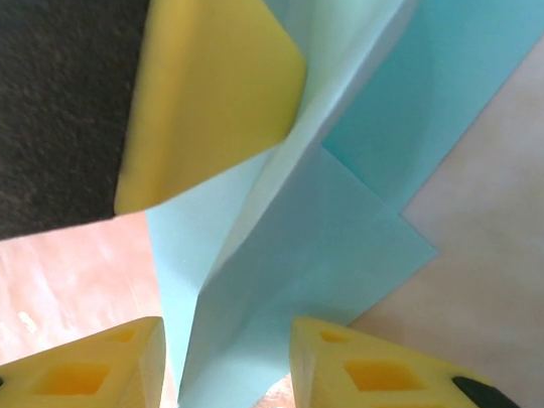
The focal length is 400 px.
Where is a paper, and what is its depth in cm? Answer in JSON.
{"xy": [482, 15], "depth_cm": 7.3}
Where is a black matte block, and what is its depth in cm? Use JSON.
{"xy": [22, 29], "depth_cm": 3.4}
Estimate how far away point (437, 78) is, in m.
0.078
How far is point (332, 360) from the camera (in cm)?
6.9
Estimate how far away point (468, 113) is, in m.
0.076
